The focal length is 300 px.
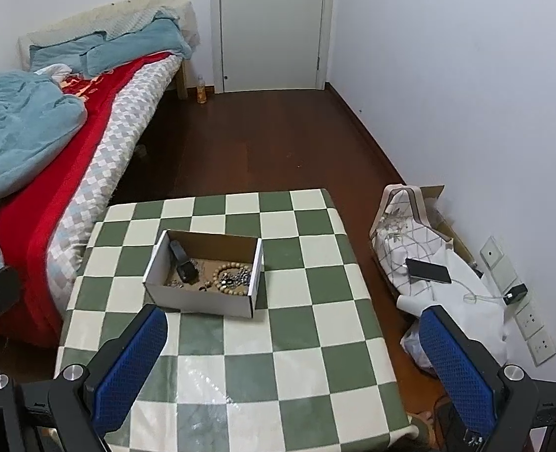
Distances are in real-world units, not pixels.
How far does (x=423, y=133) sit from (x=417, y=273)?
640 mm

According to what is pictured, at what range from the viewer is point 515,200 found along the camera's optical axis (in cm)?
66.8

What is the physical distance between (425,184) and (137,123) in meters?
1.187

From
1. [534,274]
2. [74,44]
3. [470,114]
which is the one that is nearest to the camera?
[534,274]

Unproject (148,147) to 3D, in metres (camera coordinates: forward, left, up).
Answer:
(1.679, 0.787, 0.466)

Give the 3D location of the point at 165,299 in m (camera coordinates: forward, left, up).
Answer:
(0.463, 0.185, -0.120)

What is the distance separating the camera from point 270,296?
509 mm

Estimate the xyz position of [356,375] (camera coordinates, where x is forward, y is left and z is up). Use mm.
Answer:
(406, -116, -225)

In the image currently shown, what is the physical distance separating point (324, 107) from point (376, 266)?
1.465 m

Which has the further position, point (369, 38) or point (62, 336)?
point (369, 38)

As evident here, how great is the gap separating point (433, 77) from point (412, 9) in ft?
1.200

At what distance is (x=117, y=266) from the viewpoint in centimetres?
54.1

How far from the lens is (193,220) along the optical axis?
25.06 inches

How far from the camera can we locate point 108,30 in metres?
1.633

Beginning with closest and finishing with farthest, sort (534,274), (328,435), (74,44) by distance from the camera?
1. (328,435)
2. (534,274)
3. (74,44)

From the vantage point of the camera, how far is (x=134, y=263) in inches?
21.54

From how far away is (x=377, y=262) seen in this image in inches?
40.19

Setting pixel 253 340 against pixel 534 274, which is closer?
pixel 253 340

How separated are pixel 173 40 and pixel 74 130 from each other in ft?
4.015

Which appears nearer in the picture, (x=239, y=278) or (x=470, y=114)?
(x=239, y=278)

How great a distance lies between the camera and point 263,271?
546mm

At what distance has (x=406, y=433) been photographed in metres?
0.335

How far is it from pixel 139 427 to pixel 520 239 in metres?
0.973
